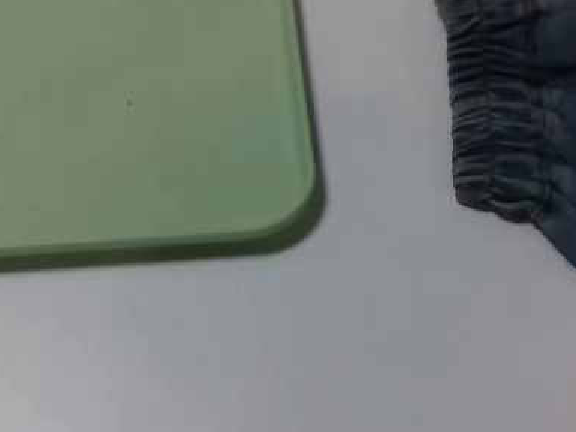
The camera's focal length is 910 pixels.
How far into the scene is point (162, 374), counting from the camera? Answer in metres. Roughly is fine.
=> I'd estimate 0.32 metres.
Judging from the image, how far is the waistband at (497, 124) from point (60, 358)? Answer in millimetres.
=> About 201 millimetres apart.
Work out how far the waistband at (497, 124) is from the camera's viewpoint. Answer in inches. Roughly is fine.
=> Around 15 inches.
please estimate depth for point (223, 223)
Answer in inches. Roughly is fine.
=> That's 14 inches.
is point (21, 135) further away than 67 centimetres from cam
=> No
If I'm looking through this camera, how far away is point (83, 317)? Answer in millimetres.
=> I'd estimate 333 millimetres.
